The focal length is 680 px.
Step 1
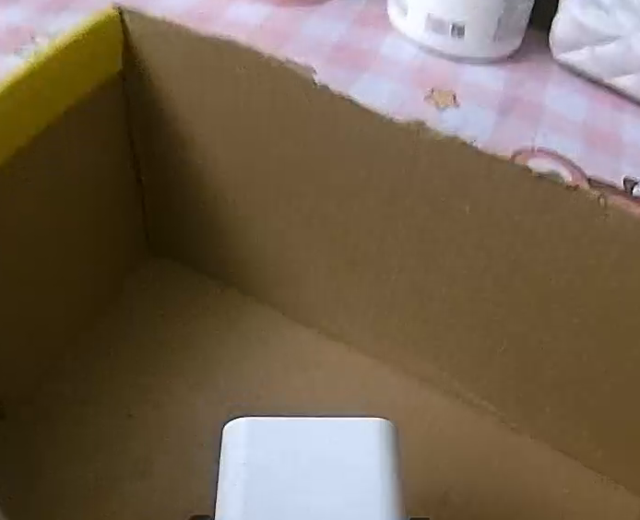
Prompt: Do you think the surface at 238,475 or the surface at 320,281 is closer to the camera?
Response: The surface at 238,475.

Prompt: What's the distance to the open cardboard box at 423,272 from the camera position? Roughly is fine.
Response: Approximately 22 cm.

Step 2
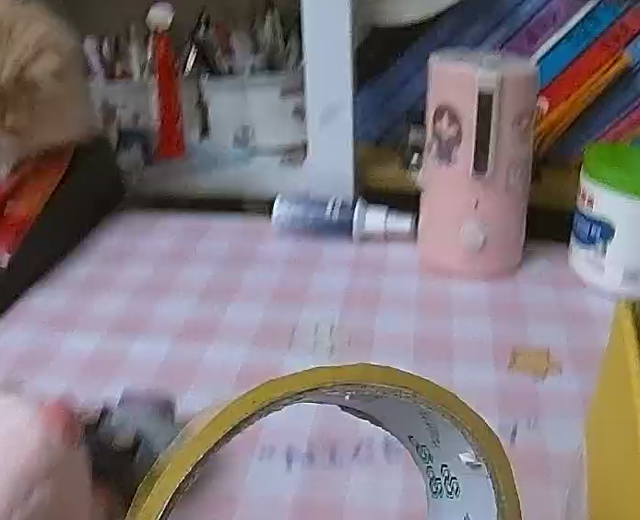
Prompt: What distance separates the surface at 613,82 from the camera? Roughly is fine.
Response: Approximately 60 cm.

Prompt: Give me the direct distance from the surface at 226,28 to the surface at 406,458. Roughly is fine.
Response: Approximately 60 cm.

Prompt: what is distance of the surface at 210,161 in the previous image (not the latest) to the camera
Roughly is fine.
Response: Approximately 23 cm.

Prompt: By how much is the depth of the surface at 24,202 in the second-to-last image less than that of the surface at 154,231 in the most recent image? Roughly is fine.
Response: 41 cm.

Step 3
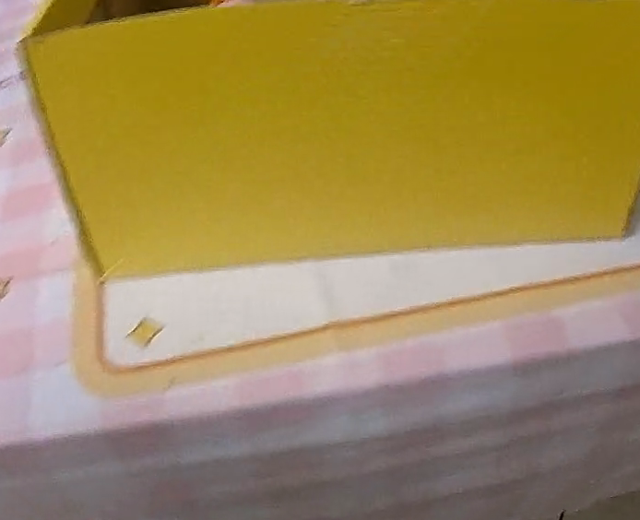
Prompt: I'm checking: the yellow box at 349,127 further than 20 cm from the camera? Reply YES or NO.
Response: YES.

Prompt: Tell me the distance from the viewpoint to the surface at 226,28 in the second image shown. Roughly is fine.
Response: Approximately 79 cm.

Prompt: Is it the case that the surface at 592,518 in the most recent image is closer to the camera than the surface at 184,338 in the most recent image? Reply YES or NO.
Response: NO.

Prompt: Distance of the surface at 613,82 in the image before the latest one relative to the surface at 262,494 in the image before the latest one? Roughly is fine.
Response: Approximately 50 cm.

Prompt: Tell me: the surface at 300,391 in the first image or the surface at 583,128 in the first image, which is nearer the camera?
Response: The surface at 300,391 in the first image.

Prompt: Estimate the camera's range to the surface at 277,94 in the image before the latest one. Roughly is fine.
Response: Approximately 76 cm.

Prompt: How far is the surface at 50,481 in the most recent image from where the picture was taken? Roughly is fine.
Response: Approximately 25 cm.

